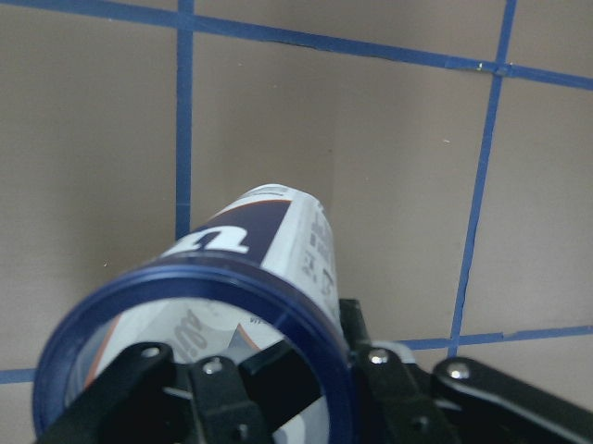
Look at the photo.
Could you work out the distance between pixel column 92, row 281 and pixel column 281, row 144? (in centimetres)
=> Approximately 15.8 cm.
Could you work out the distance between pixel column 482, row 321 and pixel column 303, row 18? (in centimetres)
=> Approximately 30.1 cm.
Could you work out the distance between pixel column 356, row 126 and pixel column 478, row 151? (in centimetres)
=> Approximately 11.2 cm.
